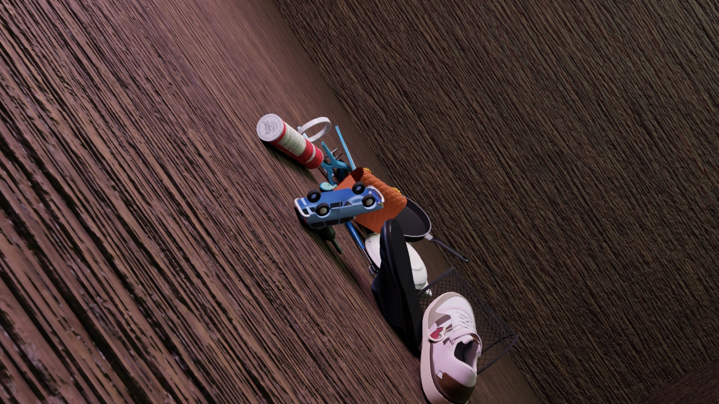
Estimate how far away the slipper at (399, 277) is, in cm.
100.1
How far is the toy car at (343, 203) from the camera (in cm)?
88.8
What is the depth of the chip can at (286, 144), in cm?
103.4
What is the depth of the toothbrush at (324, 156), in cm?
130.7
